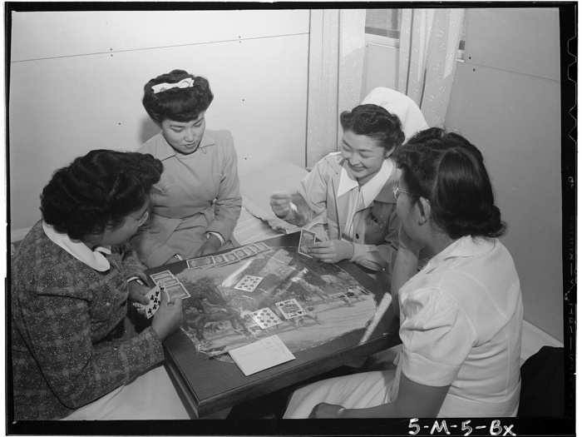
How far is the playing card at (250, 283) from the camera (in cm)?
178.0
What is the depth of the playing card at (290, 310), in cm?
171.9
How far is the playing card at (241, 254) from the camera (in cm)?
185.8
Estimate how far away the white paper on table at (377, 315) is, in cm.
168.8
